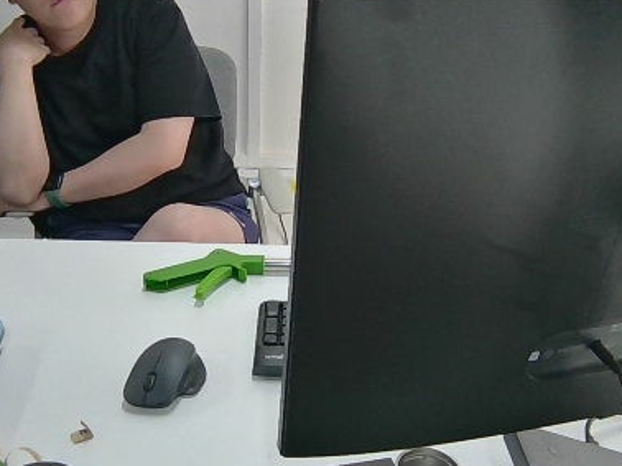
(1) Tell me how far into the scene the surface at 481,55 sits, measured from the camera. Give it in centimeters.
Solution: 40.9 centimeters
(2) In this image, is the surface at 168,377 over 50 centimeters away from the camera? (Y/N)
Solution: Y
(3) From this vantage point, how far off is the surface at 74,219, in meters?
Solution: 1.501 meters
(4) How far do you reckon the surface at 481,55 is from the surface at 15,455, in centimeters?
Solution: 55.1 centimeters
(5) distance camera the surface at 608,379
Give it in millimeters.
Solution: 566 millimeters
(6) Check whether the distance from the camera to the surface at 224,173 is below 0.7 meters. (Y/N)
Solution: N
